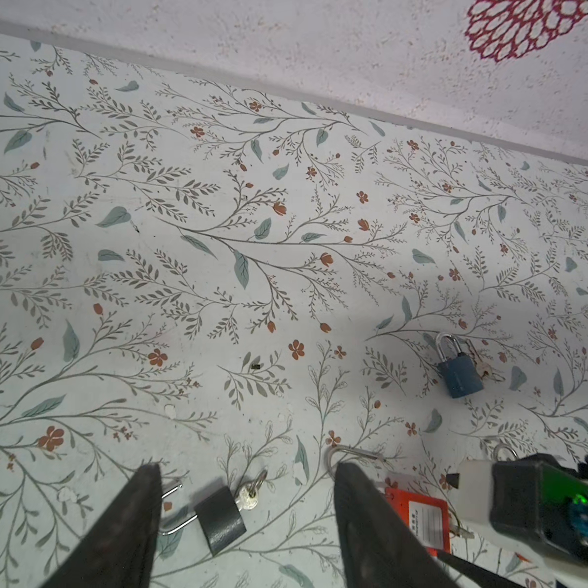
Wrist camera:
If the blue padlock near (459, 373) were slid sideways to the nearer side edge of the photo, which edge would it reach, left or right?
right
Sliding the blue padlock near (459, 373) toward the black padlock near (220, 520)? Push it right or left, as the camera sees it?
left
